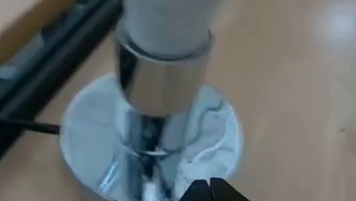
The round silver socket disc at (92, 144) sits 181 millimeters from the camera.
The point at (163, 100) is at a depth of 146 millimeters.
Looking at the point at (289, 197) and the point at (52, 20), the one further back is the point at (52, 20).
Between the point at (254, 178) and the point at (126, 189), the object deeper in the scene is the point at (254, 178).
